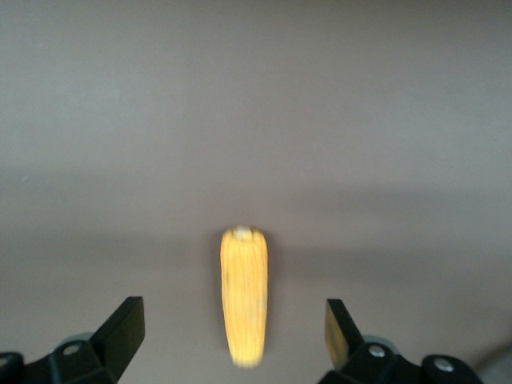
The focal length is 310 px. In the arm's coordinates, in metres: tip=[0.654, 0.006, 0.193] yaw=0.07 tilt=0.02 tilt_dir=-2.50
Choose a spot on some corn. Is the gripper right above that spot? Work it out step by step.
Corn: pixel (244, 256)
Spot straight below the gripper: (249, 224)
Gap right in the picture ≈ -0.005 m
Gap up in the picture ≈ -0.026 m
Picture right, in the arm's axes = (cos(yaw), sin(yaw)) = (cos(0.07), sin(0.07)) = (0.998, 0.070)
Picture up, in the arm's axes = (-sin(yaw), cos(yaw)) = (-0.070, 0.998)
Move = gap right × picture right + gap up × picture up = -0.005 × (0.998, 0.070) + (-0.026) × (-0.070, 0.998) = (-0.003, -0.026) m
Goal = tip + move = (0.654, 0.006) + (-0.003, -0.026) = (0.651, -0.020) m
Distance to move = √((-0.003)² + (-0.026)²) = 0.026 m
Lined up (within 0.02 m)? 0.026 ≥ 0.02, so no
